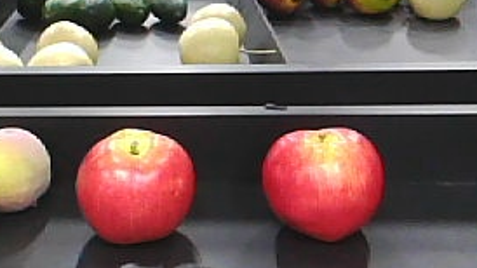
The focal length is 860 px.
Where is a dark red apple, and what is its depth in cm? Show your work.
Pixel: (321, 173)
Edges: (263, 184), (383, 184)
Span in the image = 383 - 263 = 120 px
Actual span: about 9.5 cm
Distance = focal length * actual span / span in the image = 860 * 9.5 / 120 = 68.1 cm
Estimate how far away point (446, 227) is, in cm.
72.2
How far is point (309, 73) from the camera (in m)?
0.884
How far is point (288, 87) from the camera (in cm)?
89.0
